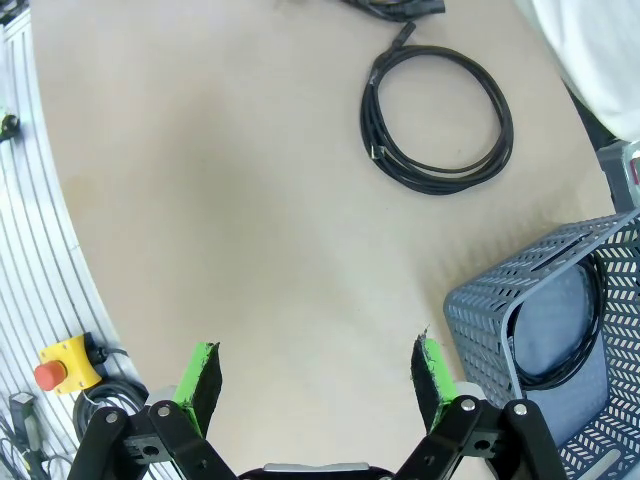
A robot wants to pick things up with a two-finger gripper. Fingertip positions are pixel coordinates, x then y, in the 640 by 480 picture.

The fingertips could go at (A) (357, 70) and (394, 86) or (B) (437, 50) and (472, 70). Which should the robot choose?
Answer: A

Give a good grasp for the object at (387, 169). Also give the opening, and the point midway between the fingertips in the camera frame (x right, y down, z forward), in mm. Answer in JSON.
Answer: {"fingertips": [[339, 88], [401, 111]], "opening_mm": 65, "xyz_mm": [50, -145, 332]}

